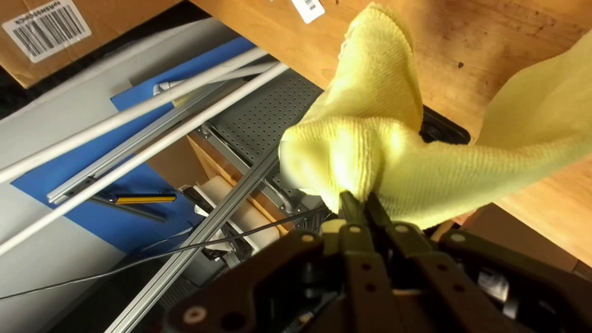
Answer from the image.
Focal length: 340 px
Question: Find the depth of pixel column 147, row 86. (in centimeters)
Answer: Pixel column 147, row 86 lies at roughly 139.5 centimeters from the camera.

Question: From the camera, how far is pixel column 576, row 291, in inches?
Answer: The depth of pixel column 576, row 291 is 3.7 inches.

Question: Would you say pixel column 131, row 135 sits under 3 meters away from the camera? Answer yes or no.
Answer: Yes

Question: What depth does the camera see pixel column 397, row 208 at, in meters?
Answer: From the lens, pixel column 397, row 208 is about 0.167 meters away.

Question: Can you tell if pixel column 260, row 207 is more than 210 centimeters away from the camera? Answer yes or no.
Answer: No

